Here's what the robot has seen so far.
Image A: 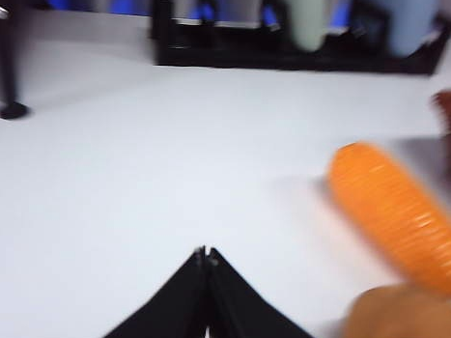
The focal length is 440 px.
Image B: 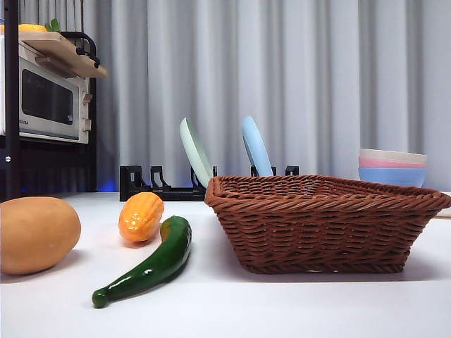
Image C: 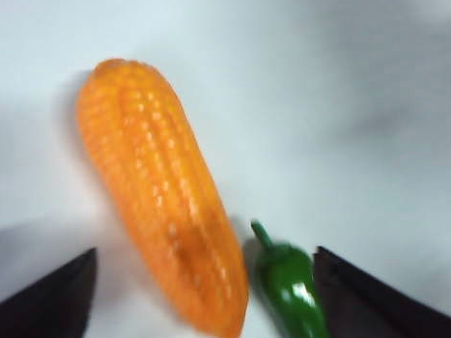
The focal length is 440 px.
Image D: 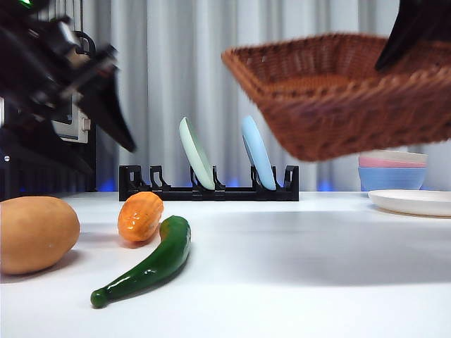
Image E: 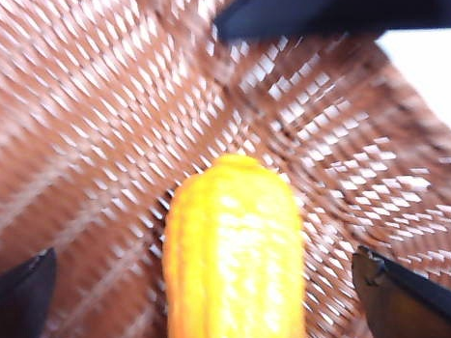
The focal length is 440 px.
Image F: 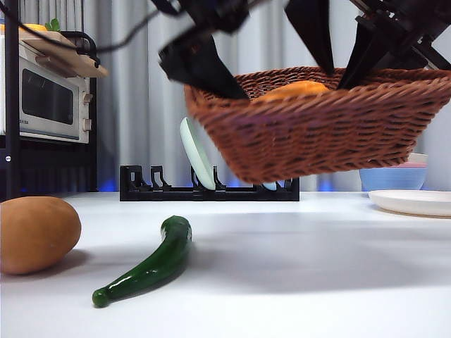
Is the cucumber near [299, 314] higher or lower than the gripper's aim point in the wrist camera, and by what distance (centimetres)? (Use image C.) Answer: Down by 6.3 centimeters.
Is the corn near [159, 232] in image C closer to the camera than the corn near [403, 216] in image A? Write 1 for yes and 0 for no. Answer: 1
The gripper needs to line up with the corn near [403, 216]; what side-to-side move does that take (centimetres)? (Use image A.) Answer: Right by 12.7 centimeters.
